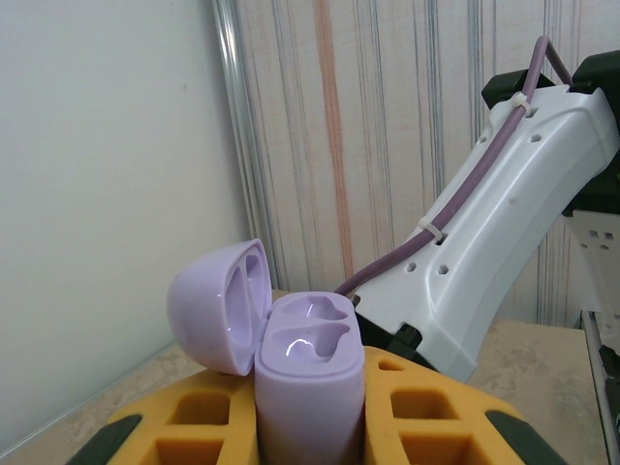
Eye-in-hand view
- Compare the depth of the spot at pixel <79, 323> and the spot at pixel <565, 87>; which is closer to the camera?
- The spot at pixel <565, 87> sits closer.
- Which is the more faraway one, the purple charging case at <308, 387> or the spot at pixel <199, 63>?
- The spot at pixel <199, 63> is farther.
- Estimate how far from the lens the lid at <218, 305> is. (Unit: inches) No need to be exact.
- 3 inches.
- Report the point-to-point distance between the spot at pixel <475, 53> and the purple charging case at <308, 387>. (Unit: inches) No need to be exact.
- Close to 31 inches.
